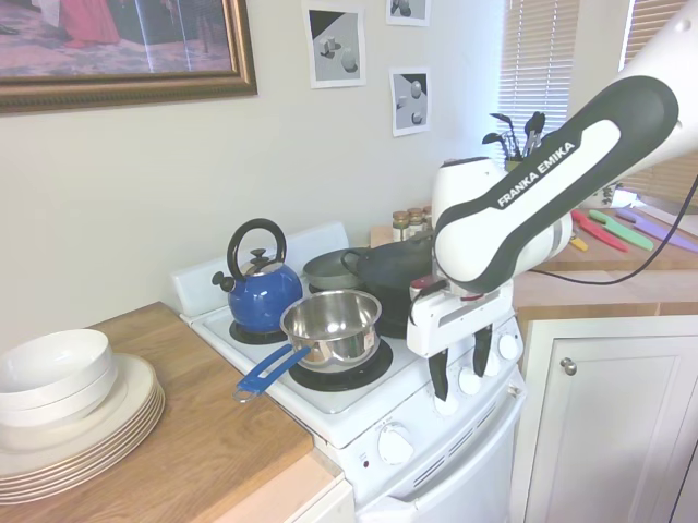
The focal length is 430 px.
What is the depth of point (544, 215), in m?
0.382
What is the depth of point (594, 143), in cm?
34.5
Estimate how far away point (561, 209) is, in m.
0.374
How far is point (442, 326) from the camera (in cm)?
58.3
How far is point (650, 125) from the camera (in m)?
0.319
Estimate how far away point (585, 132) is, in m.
0.349
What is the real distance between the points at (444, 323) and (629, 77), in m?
0.351
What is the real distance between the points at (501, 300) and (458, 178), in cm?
22.6
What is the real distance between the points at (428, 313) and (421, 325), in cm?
1.9
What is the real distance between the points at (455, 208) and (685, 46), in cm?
21.9
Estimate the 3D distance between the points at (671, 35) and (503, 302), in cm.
40.9
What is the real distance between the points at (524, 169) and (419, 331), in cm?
26.2
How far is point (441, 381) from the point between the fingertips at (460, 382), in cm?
6.1
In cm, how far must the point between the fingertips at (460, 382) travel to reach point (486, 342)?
7.6
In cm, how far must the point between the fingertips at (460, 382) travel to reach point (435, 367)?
7.8
